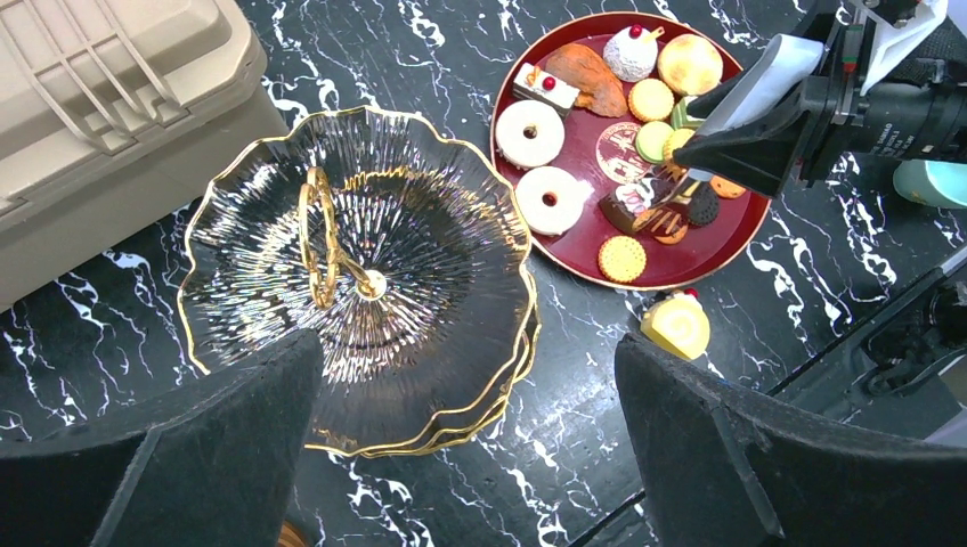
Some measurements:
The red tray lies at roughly 20.8 inches from the camera.
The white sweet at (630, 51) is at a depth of 20.2 inches.
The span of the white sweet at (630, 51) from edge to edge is 2.0 inches.
